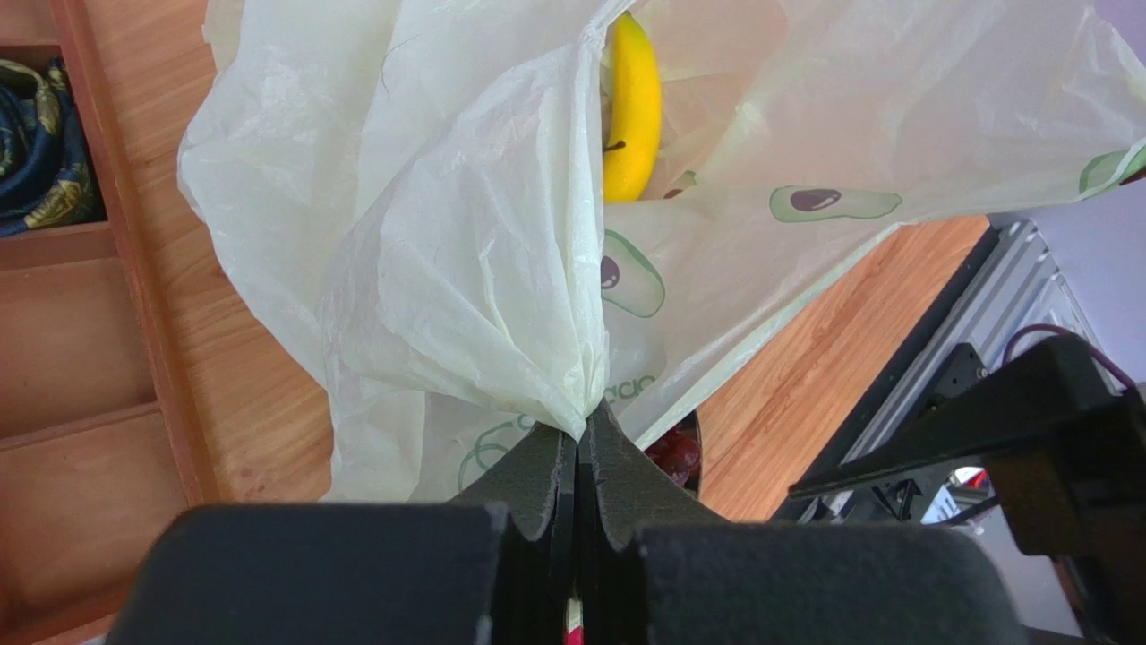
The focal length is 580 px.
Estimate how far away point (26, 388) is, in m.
0.274
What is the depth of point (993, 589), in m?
0.032
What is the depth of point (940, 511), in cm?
53.7
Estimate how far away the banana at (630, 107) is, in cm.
40.2
